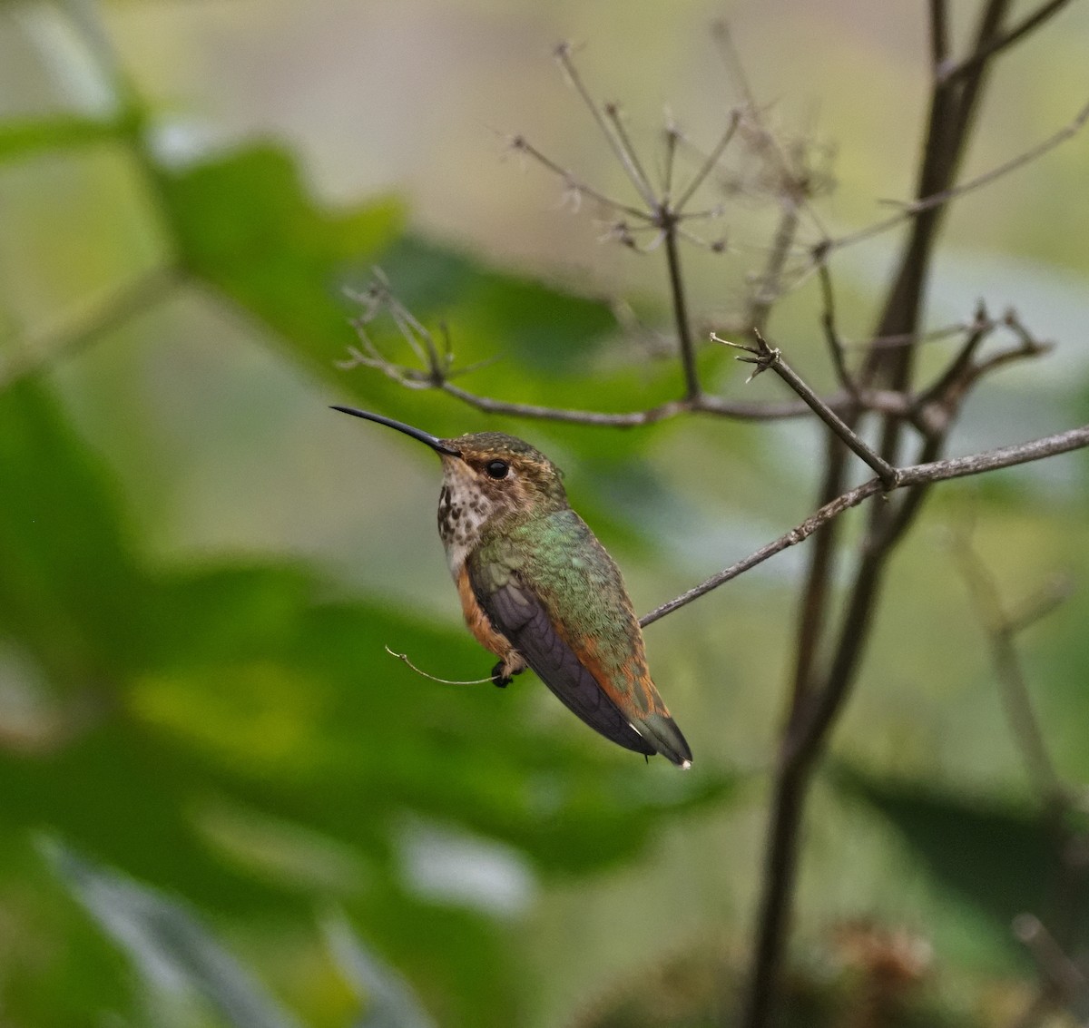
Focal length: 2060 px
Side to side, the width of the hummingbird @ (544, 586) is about 0.023 m.
